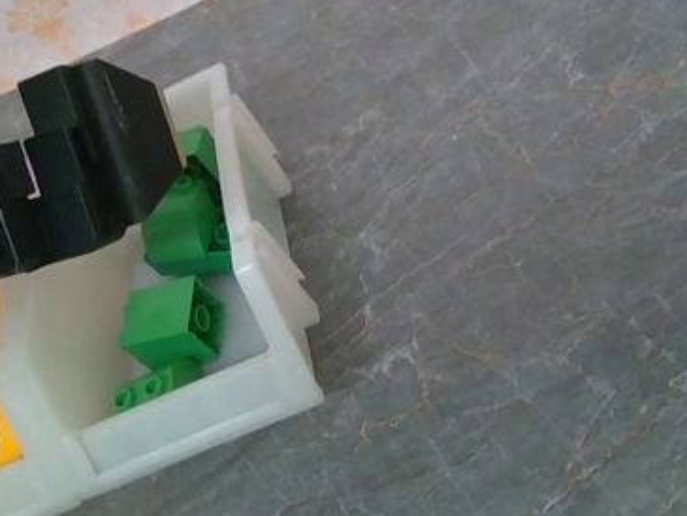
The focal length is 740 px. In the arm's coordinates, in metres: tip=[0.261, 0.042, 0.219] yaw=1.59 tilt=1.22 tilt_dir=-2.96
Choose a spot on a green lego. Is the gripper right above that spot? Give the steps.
Green lego: pixel (172, 319)
Spot straight below the gripper: below the image
Error right in the image ≈ -0.175 m
Error up in the image ≈ 0.141 m
Image right, in the arm's axes = (cos(yaw), sin(yaw)) = (cos(1.59), sin(1.59)) = (-0.019, 1.000)
Image up, in the arm's axes = (-sin(yaw), cos(yaw)) = (-1.000, -0.019)
Move = error right × image right + error up × image up = -0.175 × (-0.019, 1.000) + 0.141 × (-1.000, -0.019) = (-0.138, -0.178) m
New position = tip + move = (0.261, 0.042) + (-0.138, -0.178) = (0.123, -0.136) m
Length of the move = √((-0.138)² + (-0.178)²) = 0.225 m
Lined up (within 0.02 m)? 0.225 ≥ 0.02, so no
